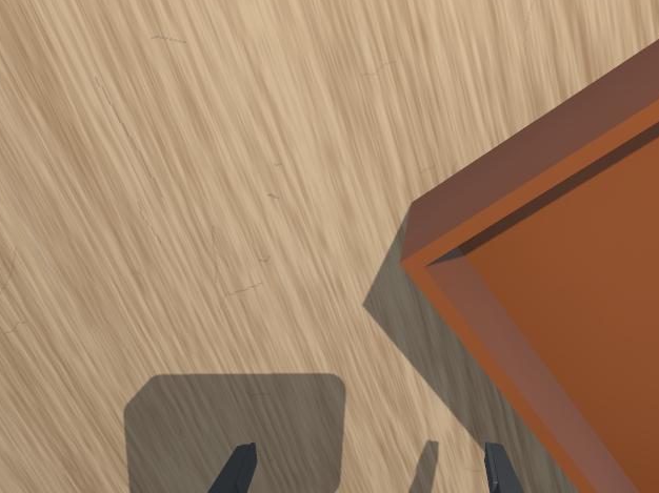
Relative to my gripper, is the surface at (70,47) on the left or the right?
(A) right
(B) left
B
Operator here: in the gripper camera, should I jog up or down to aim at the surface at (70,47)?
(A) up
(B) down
A
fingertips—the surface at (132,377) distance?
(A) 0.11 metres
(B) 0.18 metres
A
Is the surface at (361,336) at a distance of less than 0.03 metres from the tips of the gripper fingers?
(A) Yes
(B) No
B
